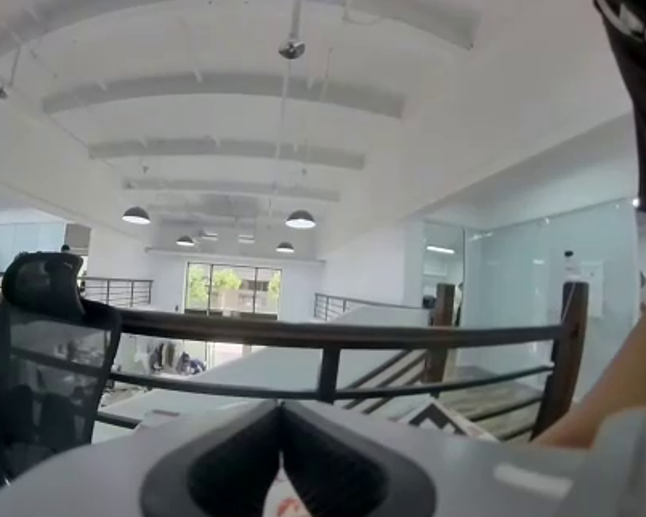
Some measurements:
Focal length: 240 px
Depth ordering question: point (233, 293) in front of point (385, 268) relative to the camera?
No
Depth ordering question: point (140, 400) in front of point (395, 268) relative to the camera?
Yes
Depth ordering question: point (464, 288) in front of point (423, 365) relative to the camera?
No
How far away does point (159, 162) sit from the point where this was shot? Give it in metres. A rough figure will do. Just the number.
3.9
